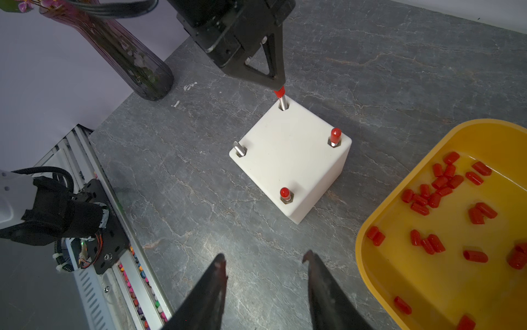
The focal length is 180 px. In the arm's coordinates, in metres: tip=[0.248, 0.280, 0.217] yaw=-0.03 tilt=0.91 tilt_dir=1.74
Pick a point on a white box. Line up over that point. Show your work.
White box: pixel (291, 154)
Where the gripper would land: (299, 255)
Error right in the image ≈ 0.006 m (measured parallel to the ground, though from here the point appears left of the landing spot)
Error up in the image ≈ 0.102 m
Image right, in the arm's axes = (cos(yaw), sin(yaw)) = (cos(-0.03), sin(-0.03)) = (1.000, -0.030)
Image up, in the arm's axes = (-sin(yaw), cos(yaw)) = (0.030, 1.000)
Move = error right · image right + error up · image up = 0.006 · (1.000, -0.030) + 0.102 · (0.030, 1.000) = (0.009, 0.102) m
Target = tip + move = (0.248, 0.280) + (0.009, 0.102) = (0.257, 0.382) m
Distance to move = √(0.009² + 0.102²) = 0.102 m
Lined up before moving (within 0.02 m)? 0.102 ≥ 0.02, so no
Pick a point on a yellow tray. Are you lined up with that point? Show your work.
Yellow tray: pixel (368, 228)
Where the gripper would land: (299, 255)
Error right in the image ≈ 0.086 m
Error up in the image ≈ 0.029 m
Image right, in the arm's axes = (cos(yaw), sin(yaw)) = (cos(-0.03), sin(-0.03)) = (1.000, -0.030)
Image up, in the arm's axes = (-sin(yaw), cos(yaw)) = (0.030, 1.000)
Move = error right · image right + error up · image up = 0.086 · (1.000, -0.030) + 0.029 · (0.030, 1.000) = (0.087, 0.026) m
Target = tip + move = (0.248, 0.280) + (0.087, 0.026) = (0.335, 0.306) m
Distance to move = √(0.087² + 0.026²) = 0.091 m
Lined up (within 0.02 m)? 0.091 ≥ 0.02, so no
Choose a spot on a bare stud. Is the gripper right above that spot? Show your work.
Bare stud: pixel (239, 149)
Where the gripper would land: (299, 255)
Error right in the image ≈ -0.055 m
Error up in the image ≈ 0.111 m
Image right, in the arm's axes = (cos(yaw), sin(yaw)) = (cos(-0.03), sin(-0.03)) = (1.000, -0.030)
Image up, in the arm's axes = (-sin(yaw), cos(yaw)) = (0.030, 1.000)
Move = error right · image right + error up · image up = -0.055 · (1.000, -0.030) + 0.111 · (0.030, 1.000) = (-0.052, 0.113) m
Target = tip + move = (0.248, 0.280) + (-0.052, 0.113) = (0.196, 0.393) m
Distance to move = √((-0.052)² + 0.113²) = 0.124 m
Lined up (within 0.02 m)? 0.124 ≥ 0.02, so no
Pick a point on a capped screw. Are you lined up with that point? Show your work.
Capped screw: pixel (335, 137)
Where the gripper would land: (299, 255)
Error right in the image ≈ 0.055 m
Error up in the image ≈ 0.110 m
Image right, in the arm's axes = (cos(yaw), sin(yaw)) = (cos(-0.03), sin(-0.03)) = (1.000, -0.030)
Image up, in the arm's axes = (-sin(yaw), cos(yaw)) = (0.030, 1.000)
Move = error right · image right + error up · image up = 0.055 · (1.000, -0.030) + 0.110 · (0.030, 1.000) = (0.058, 0.108) m
Target = tip + move = (0.248, 0.280) + (0.058, 0.108) = (0.306, 0.388) m
Distance to move = √(0.058² + 0.108²) = 0.123 m
Lined up (within 0.02 m)? 0.123 ≥ 0.02, so no
